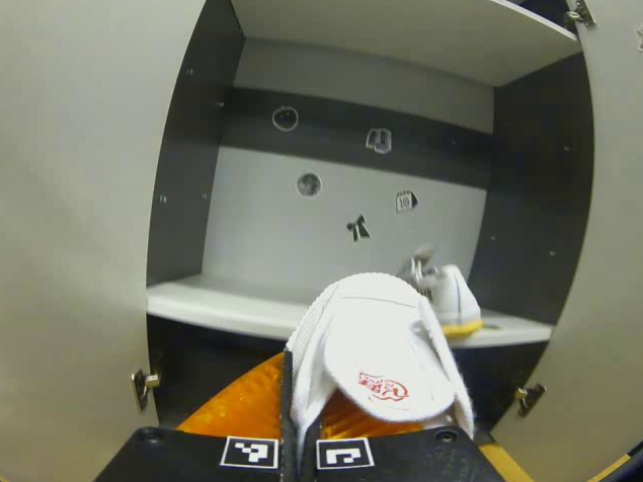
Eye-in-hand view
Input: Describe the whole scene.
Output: A cabinet with pale doors and dark side panels stands open, with several small stickers on its back wall. A gripper with orange fingers and black-and-white markers holds a white, shoe-like item in front of it. Another white item with a yellow band sits on the shelf behind.
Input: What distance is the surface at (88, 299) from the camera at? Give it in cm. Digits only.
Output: 17
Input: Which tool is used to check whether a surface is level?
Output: A spirit level
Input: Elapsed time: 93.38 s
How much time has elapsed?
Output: 93.38 s
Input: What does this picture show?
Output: A gripper holds a white, shoe-like item with a red logo in front of an open cabinet.
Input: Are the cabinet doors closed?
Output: No, the cabinet doors are open.
